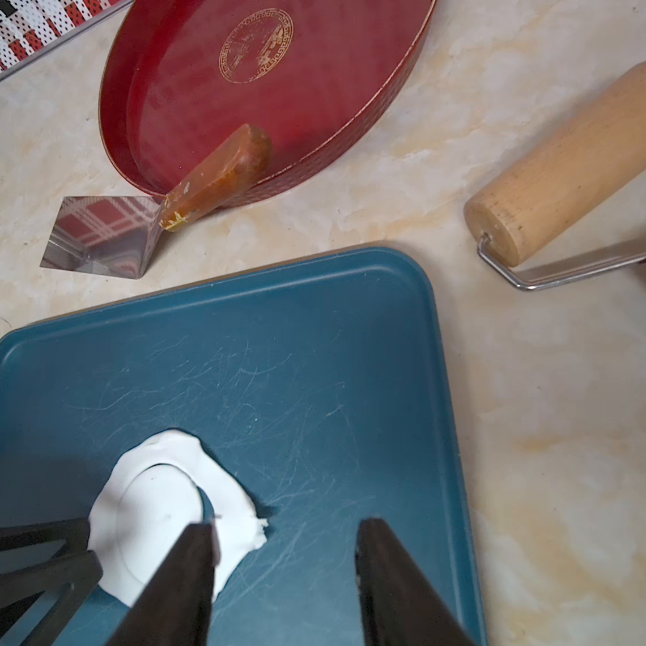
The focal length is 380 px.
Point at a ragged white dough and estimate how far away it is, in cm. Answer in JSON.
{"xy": [146, 506], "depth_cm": 23.8}
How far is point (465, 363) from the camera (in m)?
0.200
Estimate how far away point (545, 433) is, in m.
0.179
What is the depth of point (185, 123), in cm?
33.8
